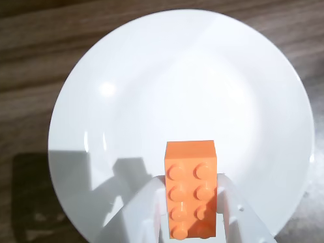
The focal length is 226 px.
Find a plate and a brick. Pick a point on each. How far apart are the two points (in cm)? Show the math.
Plate: at (131, 93), depth ≈ 16.4 cm
Brick: at (189, 188), depth ≈ 7.8 cm
Offset across the image ≈ 5.4 cm
Depth offset = 16.4 - 7.8 = 8.6 cm
Straight-line distance = sqrt(offset across the image^2 + depth offset^2) = sqrt(5.4^2 + 8.6^2) = 10.2 cm
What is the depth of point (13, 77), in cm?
17.8
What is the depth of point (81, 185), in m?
0.135
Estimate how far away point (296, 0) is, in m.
0.196
